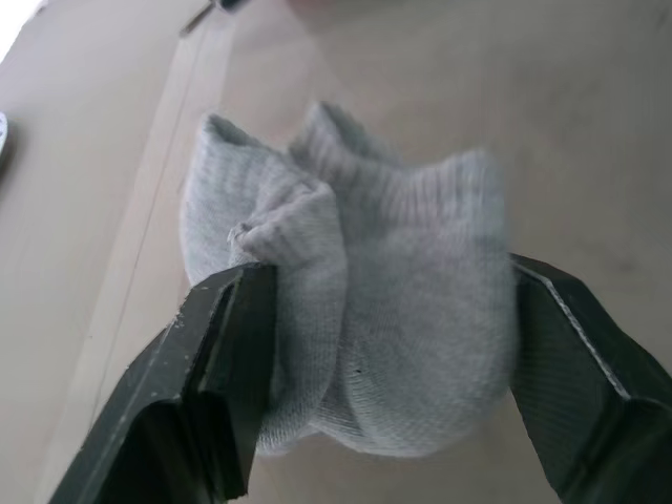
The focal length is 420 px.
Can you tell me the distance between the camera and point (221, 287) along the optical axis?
0.079 m

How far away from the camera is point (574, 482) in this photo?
6.6 cm

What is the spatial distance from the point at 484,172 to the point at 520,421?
5.4 cm

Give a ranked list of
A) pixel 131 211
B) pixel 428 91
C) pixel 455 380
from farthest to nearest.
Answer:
pixel 131 211, pixel 428 91, pixel 455 380

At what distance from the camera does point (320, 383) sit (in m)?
0.084

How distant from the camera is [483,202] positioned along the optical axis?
0.285 feet

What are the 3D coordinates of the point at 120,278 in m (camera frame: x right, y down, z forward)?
(-0.118, 0.015, 0.223)

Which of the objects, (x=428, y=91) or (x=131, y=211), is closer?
(x=428, y=91)

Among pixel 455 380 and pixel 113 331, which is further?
pixel 113 331

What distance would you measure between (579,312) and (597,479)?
0.026 metres

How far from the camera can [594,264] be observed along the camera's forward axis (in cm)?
11.2

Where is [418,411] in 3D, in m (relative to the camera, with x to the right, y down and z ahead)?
(0.015, 0.030, 0.077)

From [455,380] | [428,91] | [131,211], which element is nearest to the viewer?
[455,380]

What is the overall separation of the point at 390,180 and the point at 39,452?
201mm

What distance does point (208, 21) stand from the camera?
35.6 cm

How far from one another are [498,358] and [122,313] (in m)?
0.191

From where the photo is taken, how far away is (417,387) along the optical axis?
0.256ft

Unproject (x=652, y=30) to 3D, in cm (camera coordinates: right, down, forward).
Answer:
(11.3, -7.9, 14.7)

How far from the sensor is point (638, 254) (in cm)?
11.1

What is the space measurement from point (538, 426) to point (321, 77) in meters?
0.210

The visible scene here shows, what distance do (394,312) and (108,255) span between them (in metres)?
0.212

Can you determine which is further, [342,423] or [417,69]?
[417,69]

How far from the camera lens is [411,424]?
7.7cm
